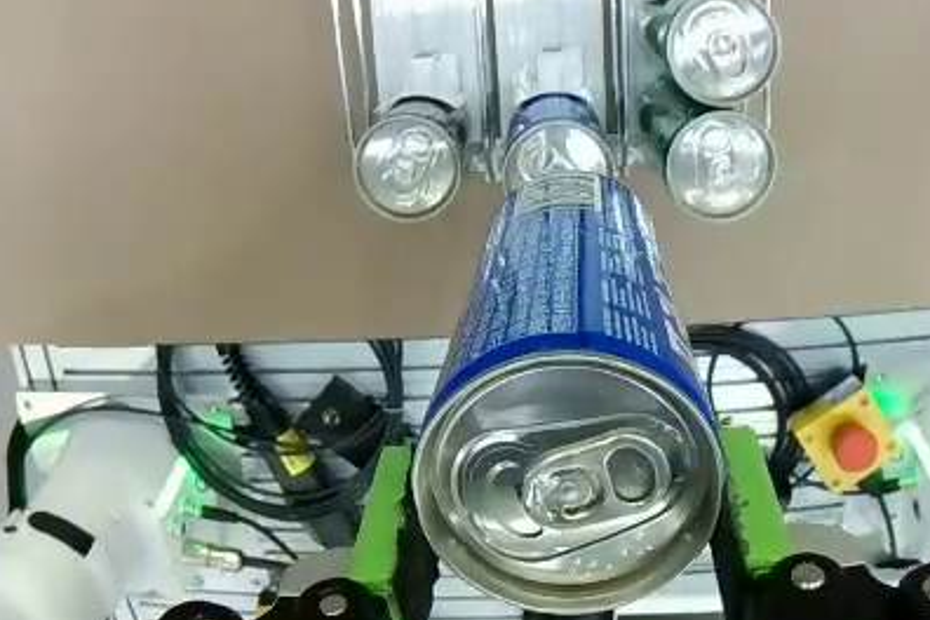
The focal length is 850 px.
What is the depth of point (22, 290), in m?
0.57
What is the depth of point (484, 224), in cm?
54.2
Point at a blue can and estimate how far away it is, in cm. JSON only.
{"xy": [555, 135], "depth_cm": 38.0}
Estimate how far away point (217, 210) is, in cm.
54.5
